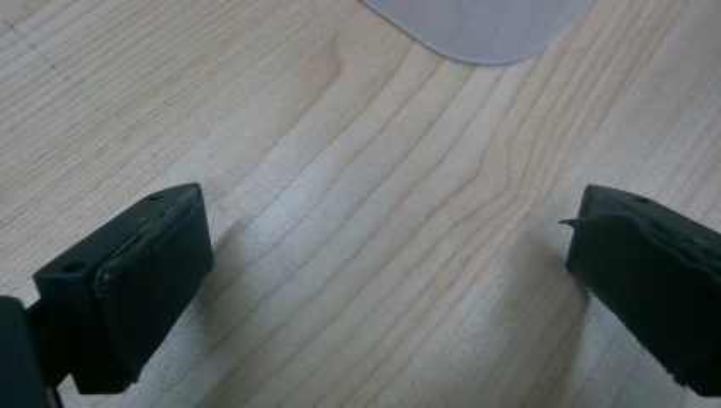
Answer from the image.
Query: What's the depth of the point at column 483, row 165 in this frame?
Result: 10.7 centimeters
Query: Is the point at column 551, row 254 at less than 6 centimeters from the camera? Write 1 for yes and 0 for no.
Result: 0
Query: Report the point-to-point distance between the point at column 283, row 162 and the point at column 167, row 254.
Result: 4.7 centimeters
Query: Work out how far the point at column 167, row 254 is from the camera's viewpoint.
Result: 6.8 centimeters
Query: At what distance from the camera does the point at column 213, row 17 appear?
Result: 13.0 centimeters
